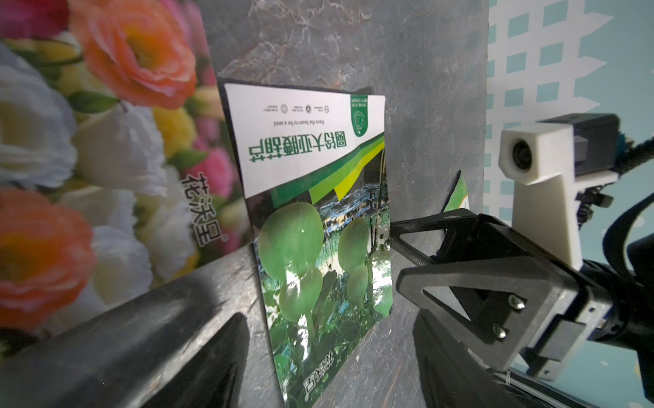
shift to point the jaws at the green packet @ (307, 136) - Left 1.2 cm, up 5.9 cm
the green packet @ (307, 136) along-axis offset from fingertips - 6.9 cm
